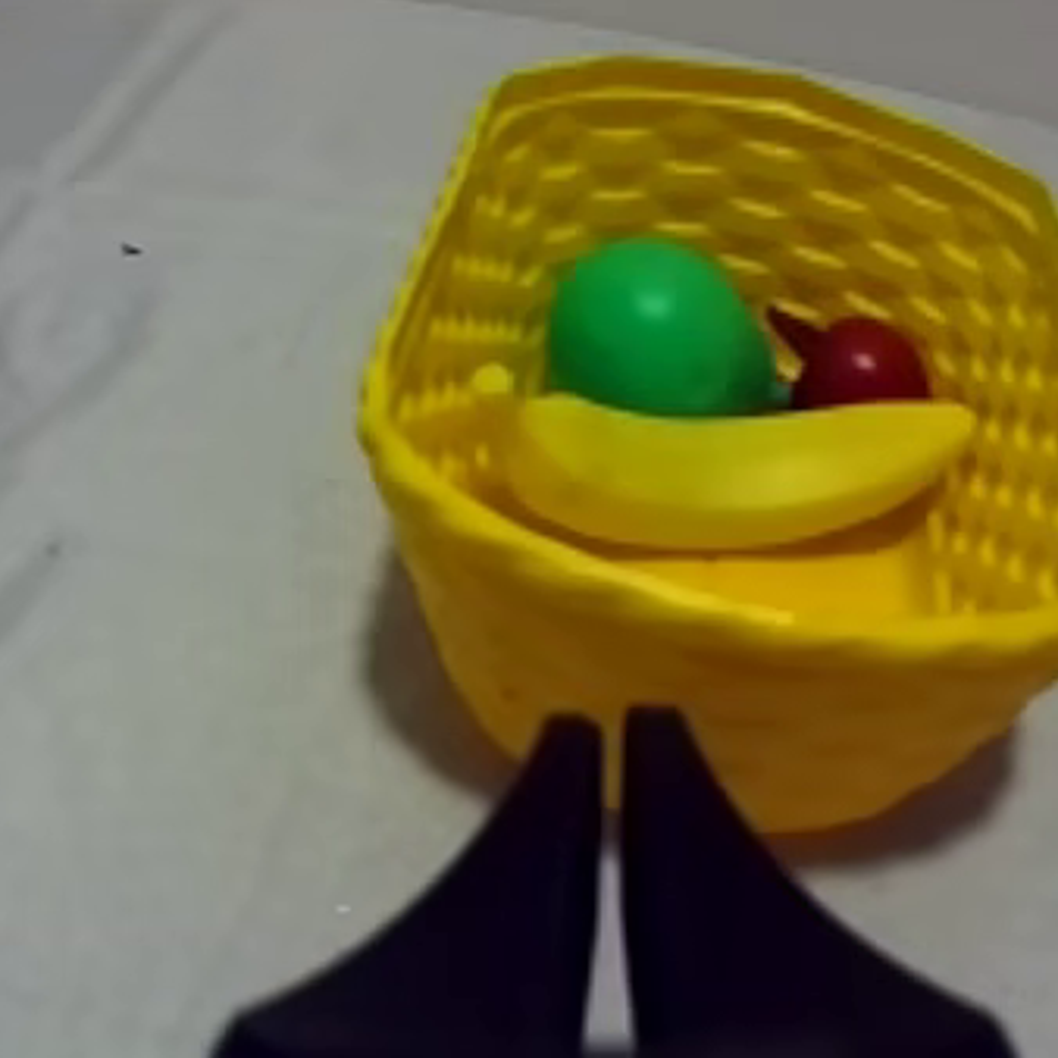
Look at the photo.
open gripper how much for the green fruit? Roughly is fine. Answer in a sentence. -> Width-wise, the green fruit comes in at 6 centimeters.
How wide is the yellow toy banana where the fingers would close on it? Roughly is fine. Answer in a sentence. -> The yellow toy banana is roughly 4 centimeters across.
What distance separates the yellow toy banana from the camera? Roughly is fine. Answer in a sentence. -> The distance from the camera to the yellow toy banana comes out to 35 centimeters.
How far from the camera would you say the green fruit is? Roughly is fine. Answer in a sentence. -> In this image, the depth of the green fruit is roughly 35 centimeters.
